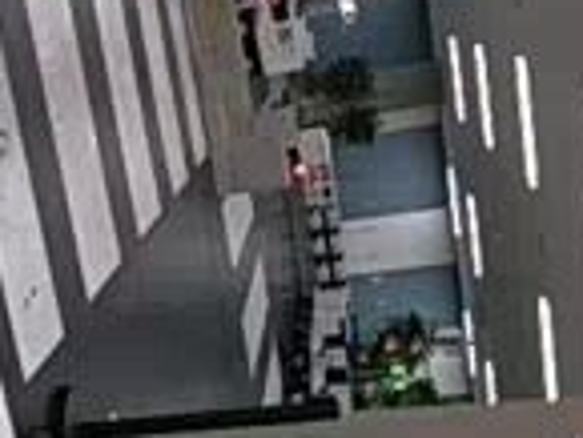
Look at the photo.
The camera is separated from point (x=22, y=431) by 245.0 centimetres.
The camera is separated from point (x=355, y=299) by 1229.5 centimetres.
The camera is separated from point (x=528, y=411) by 305.8 centimetres.
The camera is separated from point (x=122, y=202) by 390.7 centimetres.
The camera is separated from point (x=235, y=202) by 764.1 centimetres.
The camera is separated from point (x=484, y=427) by 297.5 centimetres.
